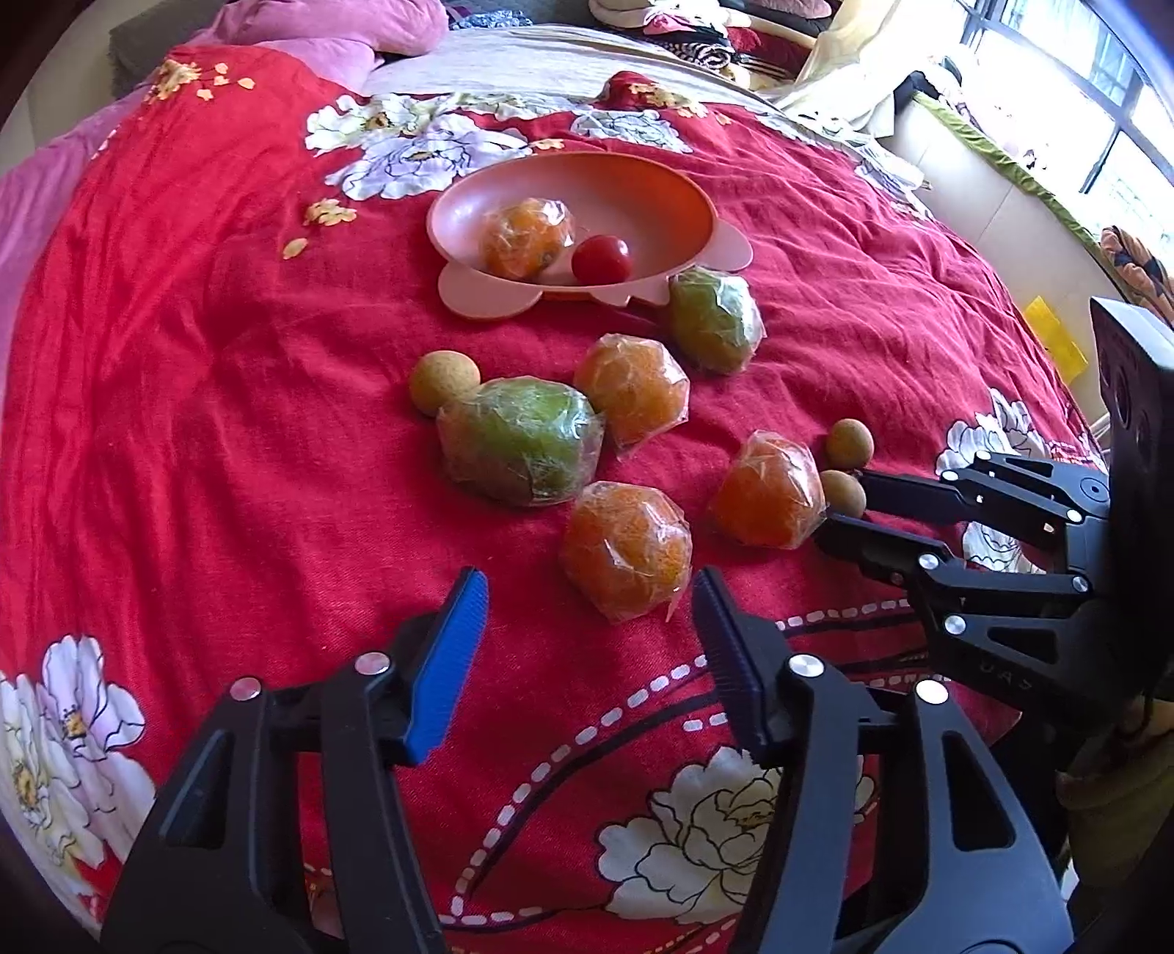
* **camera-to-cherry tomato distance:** 197 millimeters
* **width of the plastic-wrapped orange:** 37 millimeters
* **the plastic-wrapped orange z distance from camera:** 119 millimeters
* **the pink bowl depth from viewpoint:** 238 millimeters
